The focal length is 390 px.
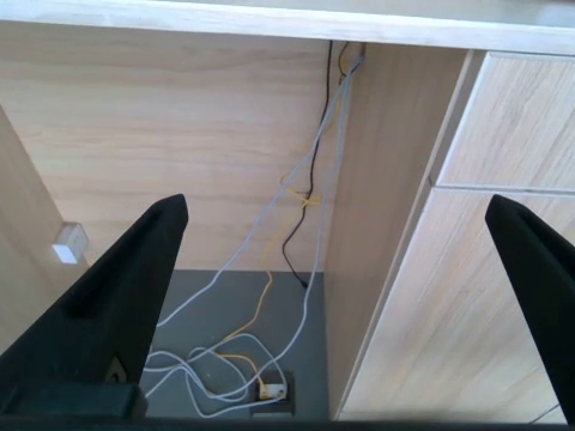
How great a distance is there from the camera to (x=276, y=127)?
2.996 ft

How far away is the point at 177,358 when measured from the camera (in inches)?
43.22

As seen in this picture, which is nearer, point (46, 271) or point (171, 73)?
point (171, 73)

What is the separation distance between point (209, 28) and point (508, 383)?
0.702 metres

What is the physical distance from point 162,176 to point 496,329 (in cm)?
81.1

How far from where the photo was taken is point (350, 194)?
79.7 cm

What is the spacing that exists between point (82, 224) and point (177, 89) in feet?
1.772

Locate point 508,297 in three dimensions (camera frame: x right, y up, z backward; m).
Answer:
(0.267, -0.100, -0.477)

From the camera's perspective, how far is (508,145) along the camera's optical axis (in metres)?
0.319

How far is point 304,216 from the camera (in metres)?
1.099

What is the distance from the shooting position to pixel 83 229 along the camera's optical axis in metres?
1.175

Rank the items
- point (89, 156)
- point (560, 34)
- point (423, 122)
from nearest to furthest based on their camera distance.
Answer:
1. point (560, 34)
2. point (423, 122)
3. point (89, 156)

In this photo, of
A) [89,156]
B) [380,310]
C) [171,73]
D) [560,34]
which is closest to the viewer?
[560,34]

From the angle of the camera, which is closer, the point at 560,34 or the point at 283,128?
the point at 560,34

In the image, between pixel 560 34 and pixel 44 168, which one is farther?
pixel 44 168

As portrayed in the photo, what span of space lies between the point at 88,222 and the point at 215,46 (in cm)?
64.5

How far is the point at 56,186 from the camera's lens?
1.070 meters

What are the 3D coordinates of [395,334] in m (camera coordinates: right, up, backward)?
(0.150, -0.165, -0.551)

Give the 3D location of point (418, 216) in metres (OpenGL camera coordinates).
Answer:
(0.127, -0.001, -0.387)

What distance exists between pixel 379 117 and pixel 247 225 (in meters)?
0.638

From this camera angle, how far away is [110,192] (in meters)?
1.075

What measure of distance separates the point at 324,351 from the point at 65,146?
82.1 cm

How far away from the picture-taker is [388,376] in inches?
25.84
